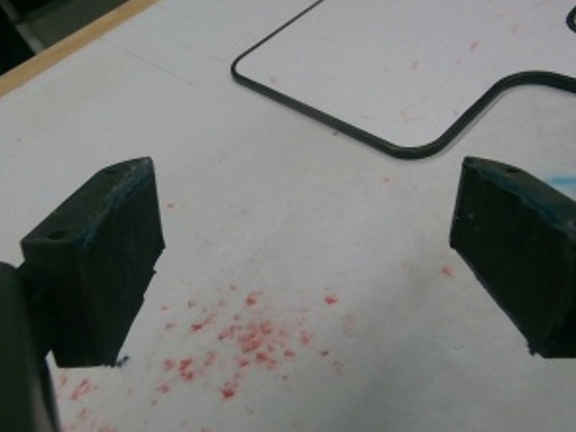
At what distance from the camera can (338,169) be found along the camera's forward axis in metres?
0.21

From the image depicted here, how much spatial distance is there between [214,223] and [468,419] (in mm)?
131

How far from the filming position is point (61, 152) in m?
0.27

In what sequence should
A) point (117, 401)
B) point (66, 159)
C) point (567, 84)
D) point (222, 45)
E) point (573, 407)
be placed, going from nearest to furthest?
point (573, 407)
point (117, 401)
point (567, 84)
point (66, 159)
point (222, 45)

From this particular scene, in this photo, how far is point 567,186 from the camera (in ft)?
0.56

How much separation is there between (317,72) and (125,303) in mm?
206

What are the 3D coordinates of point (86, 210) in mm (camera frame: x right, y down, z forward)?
(-39, -1, 81)

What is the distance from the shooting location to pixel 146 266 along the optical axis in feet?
0.32

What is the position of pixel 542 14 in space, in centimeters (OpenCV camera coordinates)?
(14.7, -11.6, 24.1)

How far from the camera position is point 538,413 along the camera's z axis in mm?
126

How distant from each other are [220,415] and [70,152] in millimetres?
202

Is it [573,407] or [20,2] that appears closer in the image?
[573,407]

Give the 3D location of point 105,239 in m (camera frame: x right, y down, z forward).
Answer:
(-0.035, 0.004, 0.080)

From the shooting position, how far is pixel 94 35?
40.7 centimetres

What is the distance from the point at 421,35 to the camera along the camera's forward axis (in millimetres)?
254

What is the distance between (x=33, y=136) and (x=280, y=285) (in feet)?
0.75

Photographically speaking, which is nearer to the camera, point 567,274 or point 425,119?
point 567,274

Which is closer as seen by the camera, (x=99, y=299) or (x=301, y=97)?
(x=99, y=299)

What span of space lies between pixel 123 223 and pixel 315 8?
274mm

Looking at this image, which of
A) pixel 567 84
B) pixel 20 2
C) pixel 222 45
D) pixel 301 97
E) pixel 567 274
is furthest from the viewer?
pixel 20 2

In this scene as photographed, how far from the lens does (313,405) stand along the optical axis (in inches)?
5.59

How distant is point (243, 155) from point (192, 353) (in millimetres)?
109

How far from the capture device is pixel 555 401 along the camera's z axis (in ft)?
0.42
